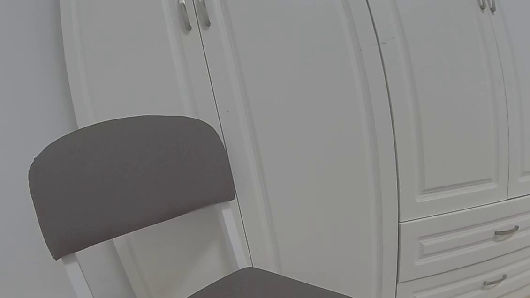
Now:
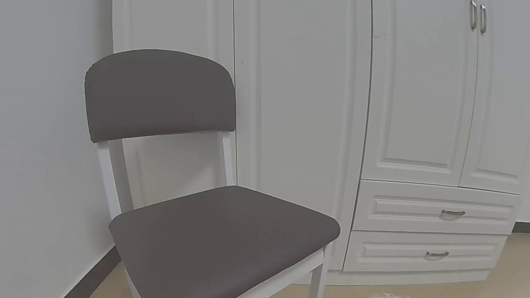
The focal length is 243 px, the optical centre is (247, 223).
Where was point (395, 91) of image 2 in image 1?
[419, 105]
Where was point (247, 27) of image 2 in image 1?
[224, 66]
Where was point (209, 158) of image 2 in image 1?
[212, 234]
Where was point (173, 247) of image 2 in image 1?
out of view
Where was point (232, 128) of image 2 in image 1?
[231, 195]
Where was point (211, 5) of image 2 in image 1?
[176, 49]
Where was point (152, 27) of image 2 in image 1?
[114, 90]
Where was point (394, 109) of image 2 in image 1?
[423, 128]
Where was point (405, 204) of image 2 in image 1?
[454, 237]
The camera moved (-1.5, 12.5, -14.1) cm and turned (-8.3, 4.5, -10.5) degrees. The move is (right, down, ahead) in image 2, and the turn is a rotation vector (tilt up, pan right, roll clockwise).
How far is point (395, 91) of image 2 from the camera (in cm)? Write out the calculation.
In image 1: (419, 105)
Lens distortion: too large to triangulate
Depth ≈ 60.5 cm
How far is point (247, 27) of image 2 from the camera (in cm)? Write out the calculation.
In image 1: (224, 66)
Lens distortion: too large to triangulate
Depth ≈ 57.4 cm
